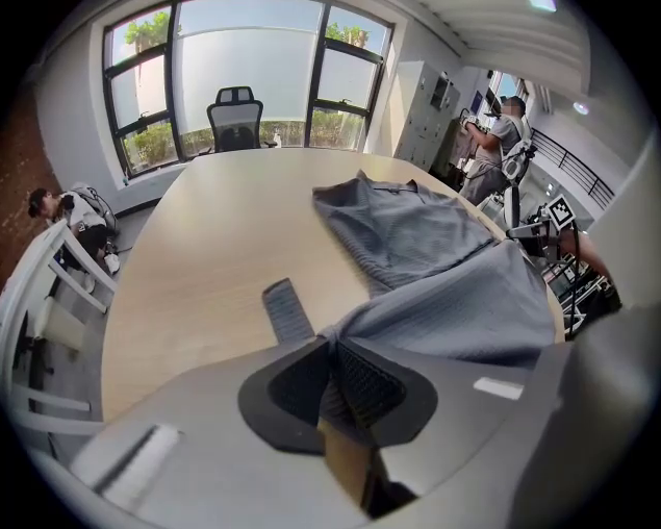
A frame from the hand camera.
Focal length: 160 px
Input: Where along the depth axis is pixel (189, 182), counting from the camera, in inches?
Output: 10.1 inches
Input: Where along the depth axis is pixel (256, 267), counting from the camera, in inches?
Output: 6.1 inches
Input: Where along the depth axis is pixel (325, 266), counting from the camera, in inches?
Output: 6.7 inches
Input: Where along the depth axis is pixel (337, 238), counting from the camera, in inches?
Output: 7.9 inches
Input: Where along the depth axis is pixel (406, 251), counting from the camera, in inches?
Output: 7.7 inches
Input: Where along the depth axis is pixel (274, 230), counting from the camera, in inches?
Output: 7.6 inches
